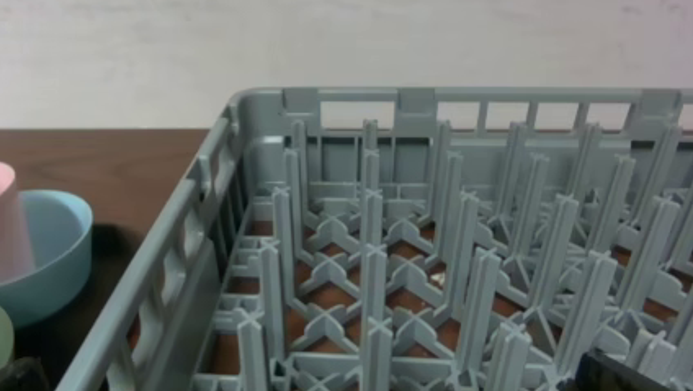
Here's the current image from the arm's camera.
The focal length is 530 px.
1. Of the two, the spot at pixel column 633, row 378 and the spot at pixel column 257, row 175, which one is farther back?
the spot at pixel column 257, row 175
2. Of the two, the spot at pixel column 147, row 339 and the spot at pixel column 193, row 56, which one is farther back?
the spot at pixel column 193, row 56
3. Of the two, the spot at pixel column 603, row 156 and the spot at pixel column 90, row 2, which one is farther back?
the spot at pixel column 90, row 2
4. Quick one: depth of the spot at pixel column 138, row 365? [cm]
22.5 cm
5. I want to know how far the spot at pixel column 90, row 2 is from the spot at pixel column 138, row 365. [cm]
46.9 cm
